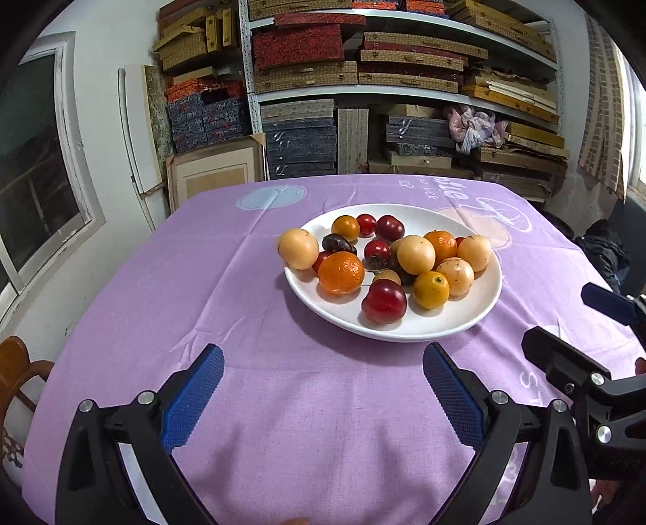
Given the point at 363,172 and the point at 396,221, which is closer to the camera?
the point at 396,221

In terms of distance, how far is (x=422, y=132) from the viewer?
1091 mm

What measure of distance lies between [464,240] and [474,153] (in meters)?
1.171

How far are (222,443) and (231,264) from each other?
0.245m

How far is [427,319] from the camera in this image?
22.8 centimetres

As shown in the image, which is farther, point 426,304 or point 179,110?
point 179,110

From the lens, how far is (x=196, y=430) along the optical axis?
0.159m

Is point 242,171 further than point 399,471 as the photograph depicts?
Yes

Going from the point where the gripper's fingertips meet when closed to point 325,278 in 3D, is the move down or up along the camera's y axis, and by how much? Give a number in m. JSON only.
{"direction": "up", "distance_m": 0.031}

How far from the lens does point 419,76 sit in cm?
88.5

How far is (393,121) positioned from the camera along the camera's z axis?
1.084 metres

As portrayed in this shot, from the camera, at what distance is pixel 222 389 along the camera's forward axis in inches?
7.59

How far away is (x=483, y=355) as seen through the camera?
0.639 feet

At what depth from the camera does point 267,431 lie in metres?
0.163

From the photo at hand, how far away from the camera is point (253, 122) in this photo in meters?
1.136

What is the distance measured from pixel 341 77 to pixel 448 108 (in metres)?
0.622

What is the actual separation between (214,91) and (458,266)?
1703 millimetres

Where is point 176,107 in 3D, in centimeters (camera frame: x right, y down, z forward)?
(-92.9, -105.4, 108.9)

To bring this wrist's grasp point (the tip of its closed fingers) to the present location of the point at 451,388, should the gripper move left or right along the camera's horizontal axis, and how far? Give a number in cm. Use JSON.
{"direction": "right", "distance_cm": 5.0}

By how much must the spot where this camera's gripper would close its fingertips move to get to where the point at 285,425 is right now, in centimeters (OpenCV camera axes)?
(-3.0, 8.3, 3.7)

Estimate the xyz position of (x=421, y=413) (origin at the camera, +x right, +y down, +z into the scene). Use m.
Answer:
(0.078, 0.110, 0.165)

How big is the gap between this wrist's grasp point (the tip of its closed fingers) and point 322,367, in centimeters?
9.1

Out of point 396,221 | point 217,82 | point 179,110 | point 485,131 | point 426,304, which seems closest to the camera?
point 426,304

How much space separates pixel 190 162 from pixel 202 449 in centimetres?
147.3

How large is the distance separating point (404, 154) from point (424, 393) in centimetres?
128.0

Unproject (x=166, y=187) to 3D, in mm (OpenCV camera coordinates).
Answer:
(-1007, -562, 1293)

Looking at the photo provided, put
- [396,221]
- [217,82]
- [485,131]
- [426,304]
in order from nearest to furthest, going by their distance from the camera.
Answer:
[426,304] < [396,221] < [485,131] < [217,82]
